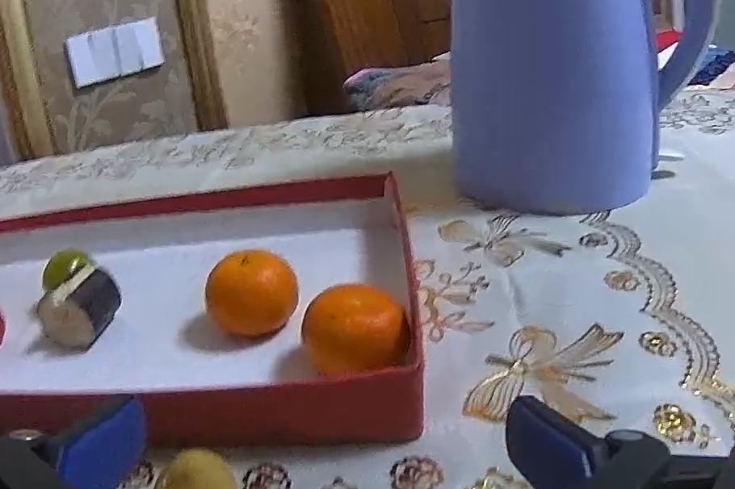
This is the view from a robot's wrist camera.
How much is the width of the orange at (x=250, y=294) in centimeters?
4.4 cm
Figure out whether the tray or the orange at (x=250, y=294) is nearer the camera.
The tray is closest.
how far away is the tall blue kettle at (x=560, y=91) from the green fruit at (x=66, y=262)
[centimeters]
About 31.4 cm, straight-line.
